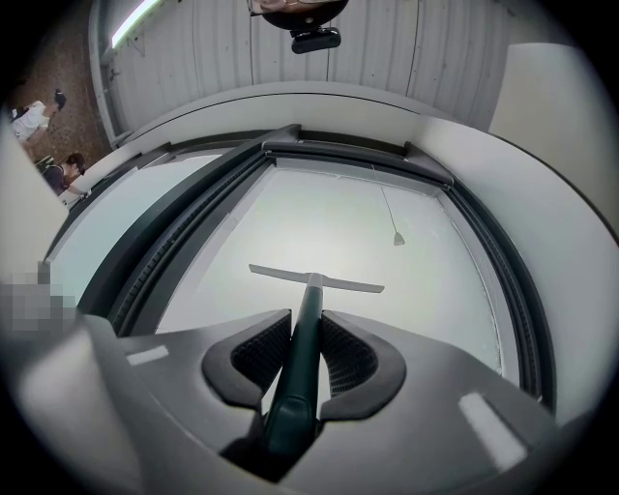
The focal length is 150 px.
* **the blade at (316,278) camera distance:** 6.7 in
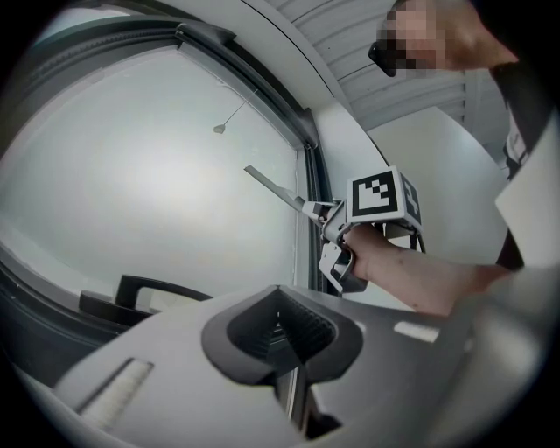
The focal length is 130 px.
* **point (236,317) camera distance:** 2.4 in
